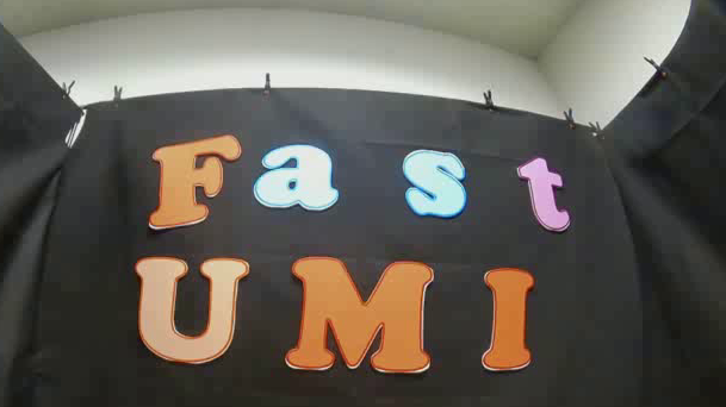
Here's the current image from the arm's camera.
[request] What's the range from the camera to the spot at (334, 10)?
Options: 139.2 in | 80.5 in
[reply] 80.5 in
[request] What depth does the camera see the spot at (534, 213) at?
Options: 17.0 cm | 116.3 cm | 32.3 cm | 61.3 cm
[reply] 116.3 cm
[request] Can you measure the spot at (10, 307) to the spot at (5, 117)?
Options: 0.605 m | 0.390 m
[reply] 0.605 m
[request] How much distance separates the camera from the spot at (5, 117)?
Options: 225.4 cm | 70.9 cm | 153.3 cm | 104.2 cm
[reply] 70.9 cm
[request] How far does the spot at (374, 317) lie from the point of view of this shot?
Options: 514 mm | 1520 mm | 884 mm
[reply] 884 mm
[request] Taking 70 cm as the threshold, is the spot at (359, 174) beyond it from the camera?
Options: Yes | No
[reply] Yes
